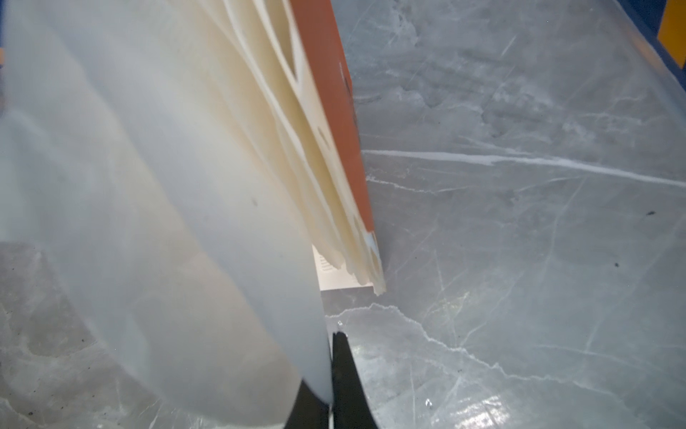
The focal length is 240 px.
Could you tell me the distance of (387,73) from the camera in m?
0.159

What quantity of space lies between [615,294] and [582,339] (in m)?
0.028

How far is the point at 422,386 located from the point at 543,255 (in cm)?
9.9

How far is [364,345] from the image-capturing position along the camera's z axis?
147 mm

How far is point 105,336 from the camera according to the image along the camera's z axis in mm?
178

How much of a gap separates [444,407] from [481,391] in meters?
0.022

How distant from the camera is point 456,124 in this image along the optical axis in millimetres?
149

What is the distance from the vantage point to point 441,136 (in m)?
0.150

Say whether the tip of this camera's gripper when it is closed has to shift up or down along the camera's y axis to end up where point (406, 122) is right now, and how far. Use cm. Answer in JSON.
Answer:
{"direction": "up", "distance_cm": 10.1}

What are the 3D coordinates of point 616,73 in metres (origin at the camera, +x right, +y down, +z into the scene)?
(0.160, -0.071, 0.137)

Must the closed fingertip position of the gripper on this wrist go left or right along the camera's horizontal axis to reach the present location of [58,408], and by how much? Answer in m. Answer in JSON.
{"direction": "left", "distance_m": 0.207}

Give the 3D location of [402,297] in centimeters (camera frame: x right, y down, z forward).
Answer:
(4.1, 5.1, 14.6)

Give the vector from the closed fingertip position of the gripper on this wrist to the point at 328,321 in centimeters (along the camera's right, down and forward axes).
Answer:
(-0.3, 1.7, 5.8)

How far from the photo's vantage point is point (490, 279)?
5.47 inches

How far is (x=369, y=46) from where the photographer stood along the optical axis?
0.162 meters

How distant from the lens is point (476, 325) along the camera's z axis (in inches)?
5.44

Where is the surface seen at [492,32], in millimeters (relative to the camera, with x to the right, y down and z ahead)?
(98, -102, 150)

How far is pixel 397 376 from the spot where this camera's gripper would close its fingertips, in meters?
0.076

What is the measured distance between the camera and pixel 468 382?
137mm

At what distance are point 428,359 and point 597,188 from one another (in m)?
0.130

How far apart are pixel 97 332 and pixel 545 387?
0.296 m

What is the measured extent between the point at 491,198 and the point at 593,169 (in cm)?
5.5
